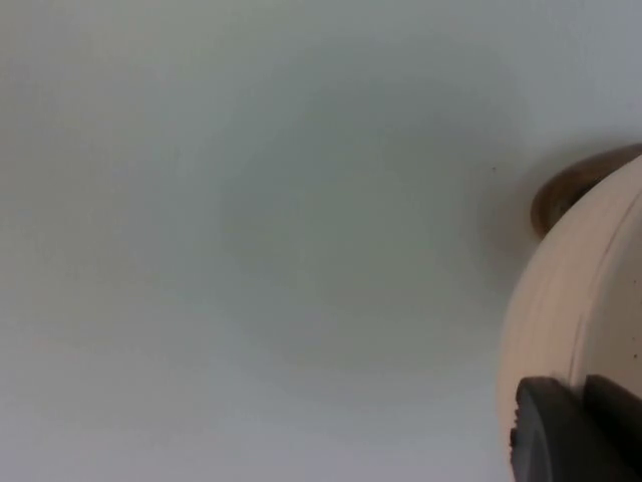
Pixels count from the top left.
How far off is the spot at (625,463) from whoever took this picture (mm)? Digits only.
86
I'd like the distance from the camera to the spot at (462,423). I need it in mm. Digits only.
285
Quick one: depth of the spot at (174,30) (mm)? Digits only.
259
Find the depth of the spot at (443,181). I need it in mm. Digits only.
285
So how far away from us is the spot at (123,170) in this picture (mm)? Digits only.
252
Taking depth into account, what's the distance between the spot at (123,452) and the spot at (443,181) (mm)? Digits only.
180
